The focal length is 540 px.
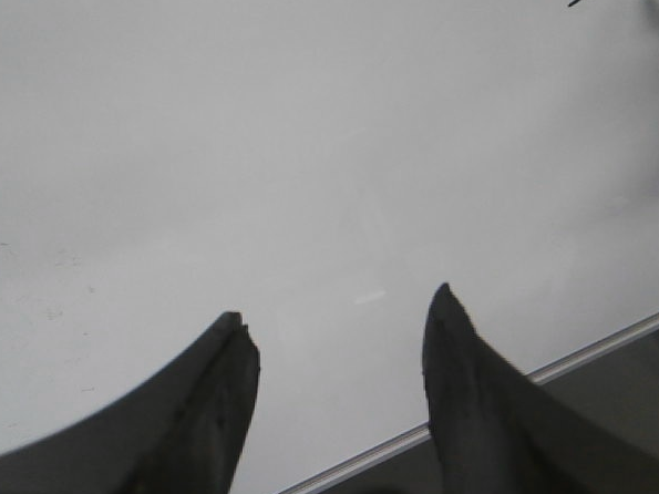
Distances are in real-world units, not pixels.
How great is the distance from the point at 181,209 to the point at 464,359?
253 millimetres

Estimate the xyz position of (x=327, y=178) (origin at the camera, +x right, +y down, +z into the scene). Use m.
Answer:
(-0.001, -0.043, 0.340)

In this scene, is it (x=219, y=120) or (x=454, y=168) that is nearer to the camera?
(x=219, y=120)

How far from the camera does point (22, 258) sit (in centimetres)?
30.0

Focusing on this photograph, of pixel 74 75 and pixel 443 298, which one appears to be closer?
pixel 443 298

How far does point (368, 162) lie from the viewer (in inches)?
13.60

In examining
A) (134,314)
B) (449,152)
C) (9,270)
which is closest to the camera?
(9,270)

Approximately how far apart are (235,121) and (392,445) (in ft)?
0.979

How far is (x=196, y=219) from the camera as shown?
32.4cm

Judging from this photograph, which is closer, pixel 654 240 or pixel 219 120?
pixel 219 120

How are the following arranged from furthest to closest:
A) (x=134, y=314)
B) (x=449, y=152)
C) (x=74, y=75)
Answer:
1. (x=449, y=152)
2. (x=134, y=314)
3. (x=74, y=75)

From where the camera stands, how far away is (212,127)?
30.4 cm

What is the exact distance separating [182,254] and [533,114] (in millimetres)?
254

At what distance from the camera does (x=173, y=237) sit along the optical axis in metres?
0.324

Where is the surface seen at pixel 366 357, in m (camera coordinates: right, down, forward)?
(0.028, 0.083, 0.412)

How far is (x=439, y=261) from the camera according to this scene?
0.399 metres

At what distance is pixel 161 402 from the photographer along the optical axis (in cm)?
7.7

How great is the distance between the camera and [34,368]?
0.331 m

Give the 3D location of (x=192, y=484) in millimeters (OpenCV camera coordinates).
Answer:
(-19, 33, 78)

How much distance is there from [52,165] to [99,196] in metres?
0.027

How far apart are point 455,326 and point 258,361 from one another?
4.5cm

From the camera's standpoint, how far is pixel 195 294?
0.344 metres

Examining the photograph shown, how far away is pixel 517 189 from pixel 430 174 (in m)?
0.077
